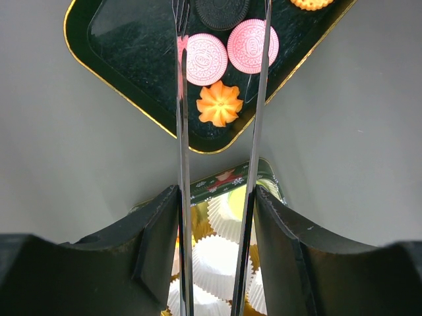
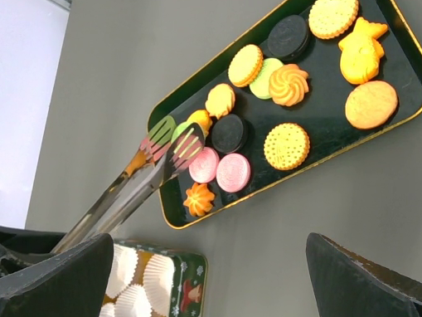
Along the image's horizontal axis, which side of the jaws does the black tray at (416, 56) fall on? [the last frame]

right

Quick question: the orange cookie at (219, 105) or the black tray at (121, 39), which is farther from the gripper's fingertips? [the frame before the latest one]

black tray

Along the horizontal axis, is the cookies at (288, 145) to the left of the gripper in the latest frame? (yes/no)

No.

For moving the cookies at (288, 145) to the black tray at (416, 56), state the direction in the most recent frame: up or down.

up

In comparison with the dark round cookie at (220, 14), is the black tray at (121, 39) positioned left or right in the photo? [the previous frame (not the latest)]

left

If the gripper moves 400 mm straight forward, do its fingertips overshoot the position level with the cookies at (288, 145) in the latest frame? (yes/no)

Yes.

